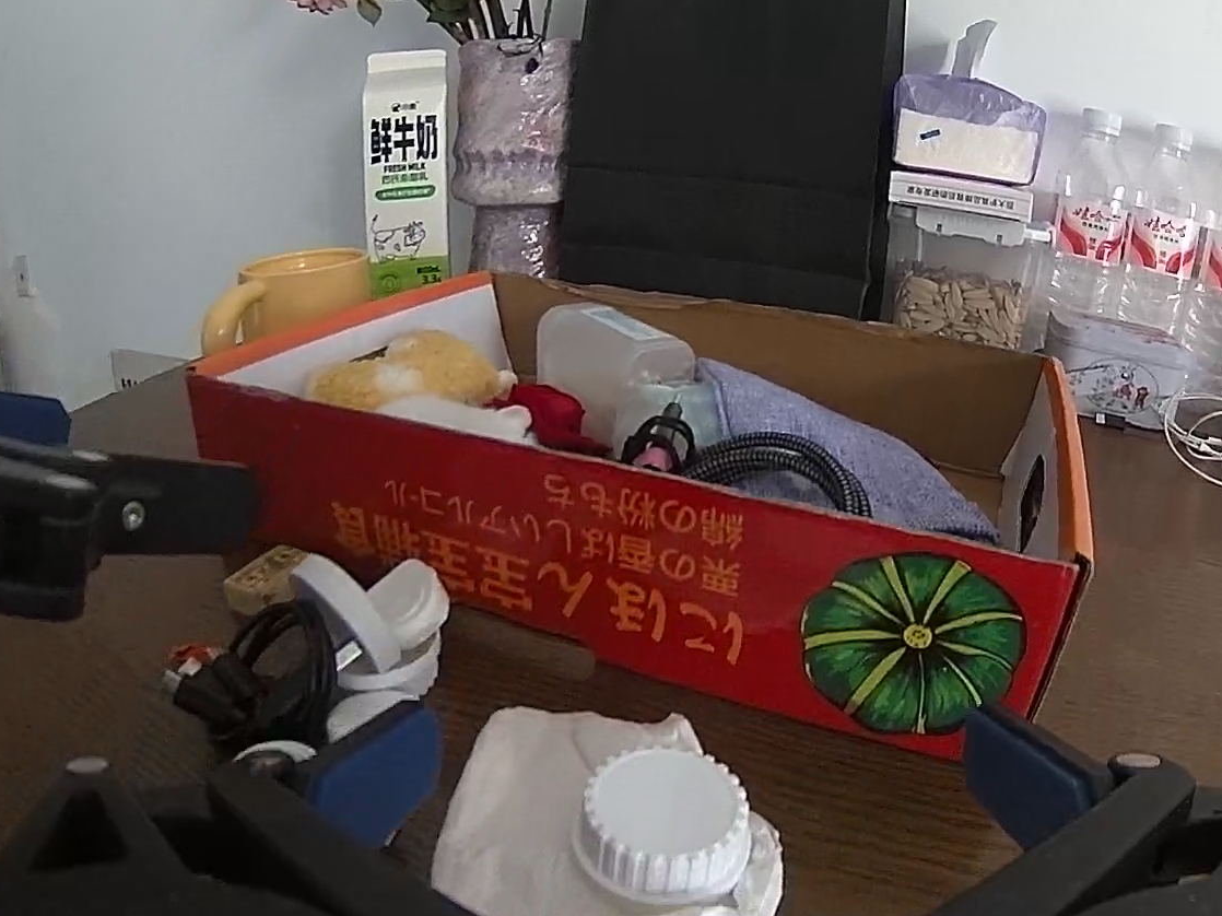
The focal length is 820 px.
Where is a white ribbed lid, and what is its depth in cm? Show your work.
Location: (662, 833)
Edge pixels: (579, 827), (751, 827)
Apparent size = 751 - 579 = 172 px
True size ≈ 3.6 cm
Depth = focal length * true size / apparent size = 820 * 3.6 / 172 = 17.2 cm
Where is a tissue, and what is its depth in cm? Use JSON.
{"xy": [529, 777], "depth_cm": 19.4}
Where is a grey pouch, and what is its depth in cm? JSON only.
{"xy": [872, 446], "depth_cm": 31.6}
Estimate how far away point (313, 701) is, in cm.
19.5
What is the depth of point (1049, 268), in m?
0.56
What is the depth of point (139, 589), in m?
0.26
